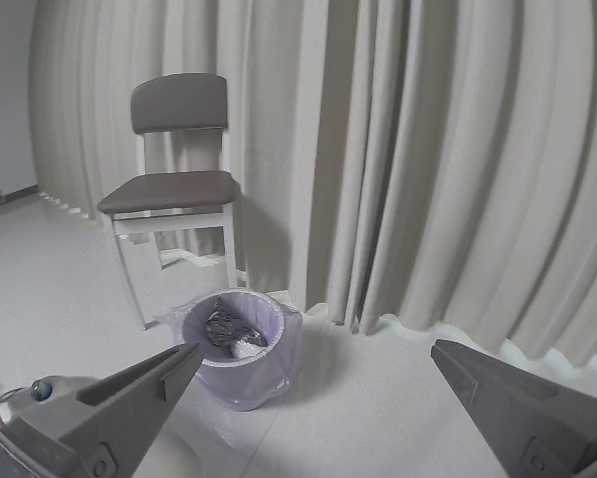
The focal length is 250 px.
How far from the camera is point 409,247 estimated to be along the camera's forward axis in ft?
2.197

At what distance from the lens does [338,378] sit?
637mm

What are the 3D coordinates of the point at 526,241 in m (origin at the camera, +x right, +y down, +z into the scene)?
(0.564, 0.015, 0.473)

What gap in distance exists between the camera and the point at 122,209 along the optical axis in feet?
1.805

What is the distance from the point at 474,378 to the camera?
6.3 centimetres

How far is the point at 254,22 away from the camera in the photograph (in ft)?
1.720

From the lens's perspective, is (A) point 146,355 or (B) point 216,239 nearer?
(A) point 146,355

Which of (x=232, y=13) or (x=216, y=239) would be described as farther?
(x=216, y=239)

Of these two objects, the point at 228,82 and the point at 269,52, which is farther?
the point at 228,82

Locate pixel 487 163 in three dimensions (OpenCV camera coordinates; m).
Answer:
(0.444, -0.174, 0.475)

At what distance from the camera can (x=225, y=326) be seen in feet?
1.885

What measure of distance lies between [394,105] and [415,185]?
0.660 ft

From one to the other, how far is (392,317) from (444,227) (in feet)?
1.352

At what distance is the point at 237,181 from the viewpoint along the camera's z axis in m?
0.846

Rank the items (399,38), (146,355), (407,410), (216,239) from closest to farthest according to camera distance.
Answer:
(399,38) < (407,410) < (146,355) < (216,239)

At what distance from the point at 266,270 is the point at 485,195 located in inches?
28.66

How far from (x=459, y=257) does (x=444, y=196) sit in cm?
18.4

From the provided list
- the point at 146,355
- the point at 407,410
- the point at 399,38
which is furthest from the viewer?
the point at 146,355

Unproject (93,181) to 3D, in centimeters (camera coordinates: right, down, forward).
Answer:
(-122.8, -32.0, 121.7)

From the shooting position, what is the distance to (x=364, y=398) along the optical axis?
578mm

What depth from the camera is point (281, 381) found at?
19.72 inches

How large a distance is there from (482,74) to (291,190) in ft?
1.993

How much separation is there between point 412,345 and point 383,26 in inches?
34.76
